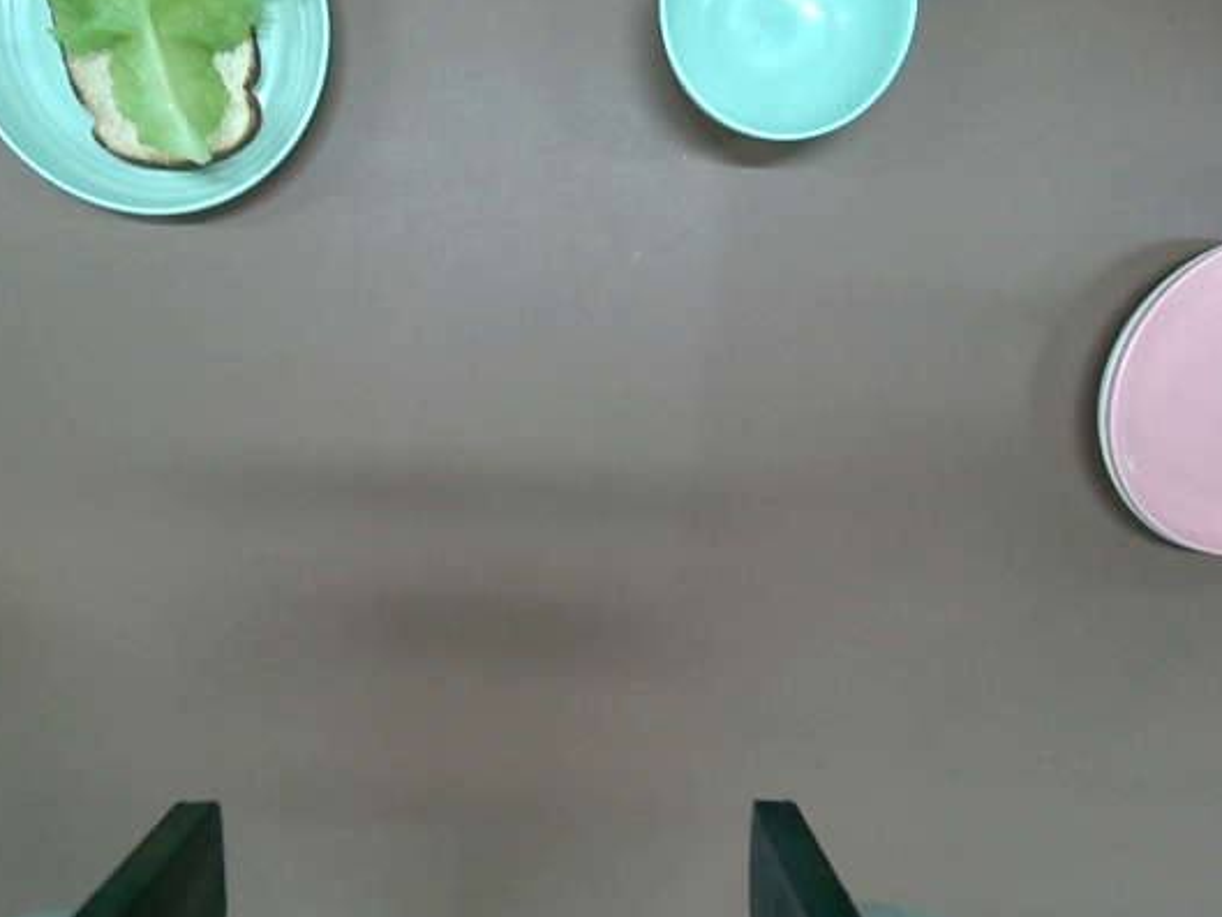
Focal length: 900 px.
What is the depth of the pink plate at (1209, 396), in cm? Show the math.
Actual size: about 17.5 cm
Edges: (1187, 264), (1187, 546)
Size in pixels = 546 - 264 = 282 px
Distance from the camera = focal length * actual size / size in pixels = 900 * 17.5 / 282 = 55.9 cm
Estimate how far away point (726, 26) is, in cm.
49.3
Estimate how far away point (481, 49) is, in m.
0.503
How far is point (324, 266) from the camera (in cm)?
52.4
